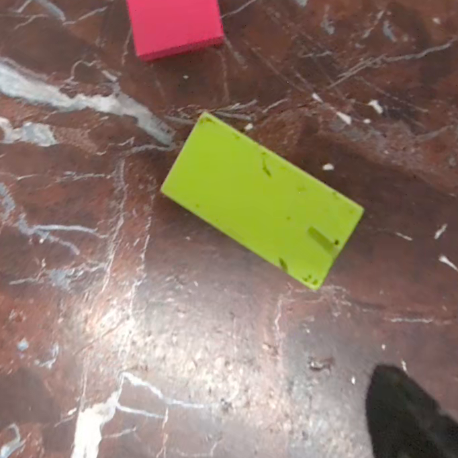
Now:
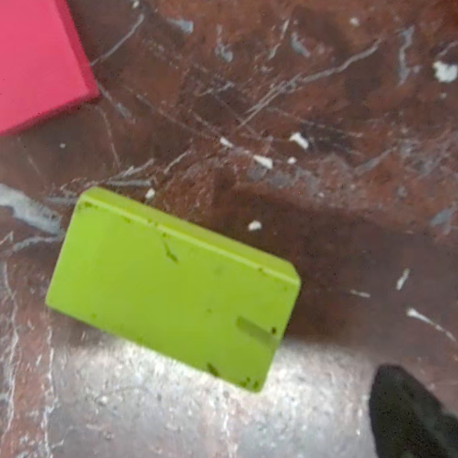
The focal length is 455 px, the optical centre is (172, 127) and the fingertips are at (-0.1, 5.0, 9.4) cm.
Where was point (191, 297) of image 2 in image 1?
[276, 204]
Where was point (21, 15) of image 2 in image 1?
out of view
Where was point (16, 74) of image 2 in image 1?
[167, 13]
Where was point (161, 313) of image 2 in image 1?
[250, 212]
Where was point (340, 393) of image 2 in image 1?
[374, 313]
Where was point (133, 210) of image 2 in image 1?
[240, 132]
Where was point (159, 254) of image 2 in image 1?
[257, 167]
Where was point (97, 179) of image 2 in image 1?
[208, 108]
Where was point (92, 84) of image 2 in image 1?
[222, 32]
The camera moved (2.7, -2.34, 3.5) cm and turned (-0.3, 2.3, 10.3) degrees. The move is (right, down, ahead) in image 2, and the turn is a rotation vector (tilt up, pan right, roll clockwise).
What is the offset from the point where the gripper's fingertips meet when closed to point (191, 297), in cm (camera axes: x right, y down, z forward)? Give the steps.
In image 1: (276, 204)
Lens distortion: small
Corrected for the turn = (276, 204) rotated by (0.3, -2.3, -10.3) degrees = (269, 183)
Disparity in y = 183 - 297 = -114 px
Pixels from centre = 183 - 127 = 56 px
Depth = (focal length × move down - pixels from centre × move ahead) / disparity = (455 × (-2.34) - 56 × 3.5) / (-114) = (-1064.7 - 196) / (-114) = -1260.7 / (-114) = 11.1 cm
Right of the camera ≈ 0.5 cm
Down from the camera ≈ 3.9 cm
From the fingertips = (right, down, depth) - fingertips = (0.5, 3.9, 11.1) - (-0.1, 5.0, 9.4) = (0.6, -1.1, 1.7) cm
If I closed now, would that point be between the fingertips? no
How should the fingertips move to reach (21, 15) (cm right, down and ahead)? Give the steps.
In image 1: out of view, so can't triangulate
Depth by eye ≈ 11.7 cm
Right of the camera ≈ -3.9 cm
Down from the camera ≈ -2.7 cm
From the fingertips = (right, down, depth) - fingertips = (-3.9, -2.7, 11.7) - (-0.1, 5.0, 9.4) = (-3.8, -7.7, 2.3) cm
If I closed now, would that point be between the fingertips? no
